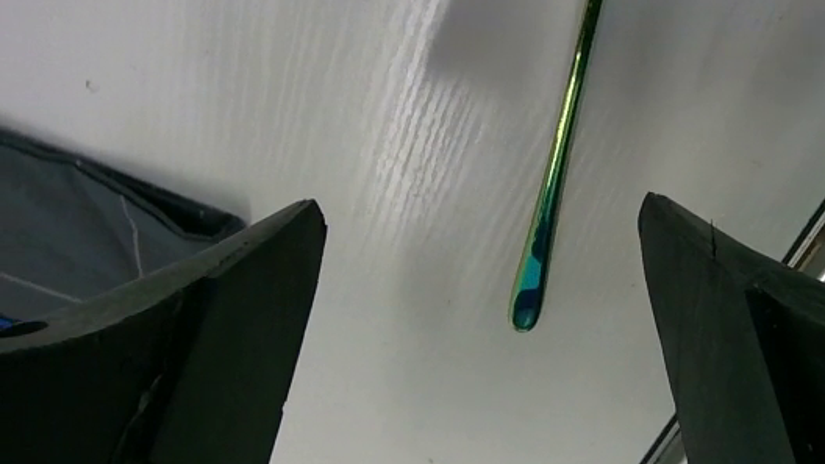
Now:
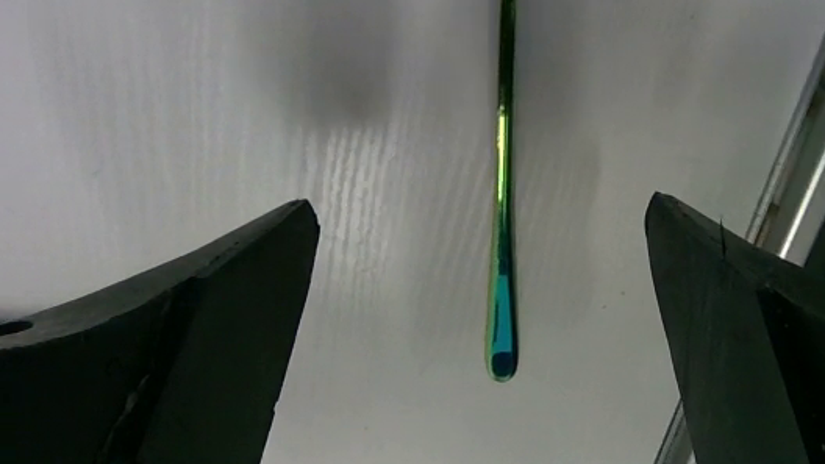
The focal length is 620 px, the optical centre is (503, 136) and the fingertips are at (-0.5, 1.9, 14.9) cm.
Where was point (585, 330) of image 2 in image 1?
[609, 303]
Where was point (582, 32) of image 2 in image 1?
[669, 12]
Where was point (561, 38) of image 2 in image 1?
[648, 15]
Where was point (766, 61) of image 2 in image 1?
out of view
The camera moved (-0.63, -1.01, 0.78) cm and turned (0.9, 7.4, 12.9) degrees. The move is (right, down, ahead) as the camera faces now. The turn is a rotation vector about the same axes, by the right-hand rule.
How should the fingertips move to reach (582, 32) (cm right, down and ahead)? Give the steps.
In image 1: (669, 12)
Lens distortion: small
Without the rotation = (669, 12) rotated by (-0.9, -7.4, -12.9) degrees = (556, 1)
Parallax in y = 1 - 32 = -31 px
Pixels from centre = 1 - 136 = -135 px
Depth = (focal length · move down - pixels from centre · move ahead) / parallax = (620 · (-1.01) - (-135) · 0.78) / (-31) = (-626.2 - (-105.3)) / (-31) = -520.9 / (-31) = 16.8 cm
Right of the camera = (x - centre x) · depth / focal length = (582 - 503) · 16.8 / 620 = 2.1 cm
Down from the camera = (y - centre y) · depth / focal length = (32 - 136) · 16.8 / 620 = -2.8 cm
From the fingertips = (right, down, depth) - fingertips = (2.1, -2.8, 16.8) - (-0.5, 1.9, 14.9) = (2.6, -4.7, 1.9) cm
Between the fingers? no
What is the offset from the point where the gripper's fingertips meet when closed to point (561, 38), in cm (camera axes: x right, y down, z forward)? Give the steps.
In image 1: (648, 15)
Lens distortion: small
Without the rotation = (648, 15) rotated by (-0.9, -7.4, -12.9) degrees = (537, 7)
Parallax in y = 7 - 38 = -31 px
Pixels from centre = 7 - 136 = -129 px
Depth = (focal length · move down - pixels from centre · move ahead) / parallax = (620 · (-1.01) - (-129) · 0.78) / (-31) = (-626.2 - (-100.62)) / (-31) = -525.58 / (-31) = 17.0 cm
Right of the camera = (x - centre x) · depth / focal length = (561 - 503) · 17.0 / 620 = 1.6 cm
Down from the camera = (y - centre y) · depth / focal length = (38 - 136) · 17.0 / 620 = -2.7 cm
From the fingertips = (right, down, depth) - fingertips = (1.6, -2.7, 17.0) - (-0.5, 1.9, 14.9) = (2.1, -4.6, 2.1) cm
Between the fingers? no
